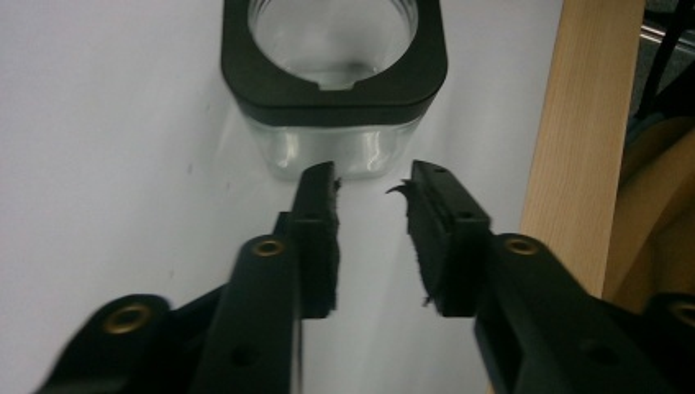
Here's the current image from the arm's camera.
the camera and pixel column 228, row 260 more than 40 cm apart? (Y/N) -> N
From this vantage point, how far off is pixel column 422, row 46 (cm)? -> 11.7 cm
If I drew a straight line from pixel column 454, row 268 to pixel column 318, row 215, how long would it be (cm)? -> 3.2 cm
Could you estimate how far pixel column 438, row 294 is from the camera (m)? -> 0.082 m
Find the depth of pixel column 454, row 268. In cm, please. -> 7.8 cm
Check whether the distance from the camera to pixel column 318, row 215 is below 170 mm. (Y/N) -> Y
